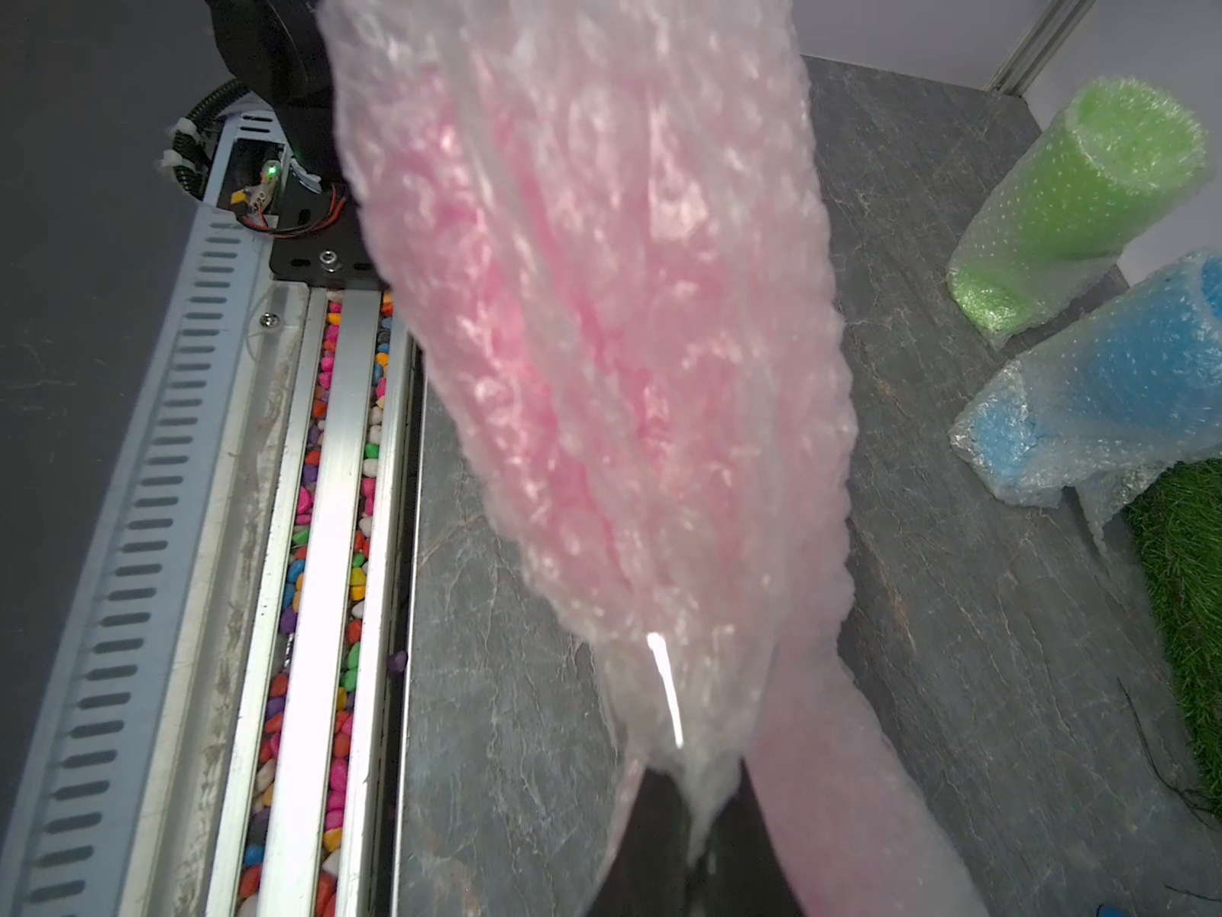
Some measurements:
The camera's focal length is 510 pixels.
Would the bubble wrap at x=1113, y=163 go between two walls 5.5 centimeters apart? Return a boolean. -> False
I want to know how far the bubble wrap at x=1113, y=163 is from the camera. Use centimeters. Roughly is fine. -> The bubble wrap at x=1113, y=163 sits about 32 centimeters away.
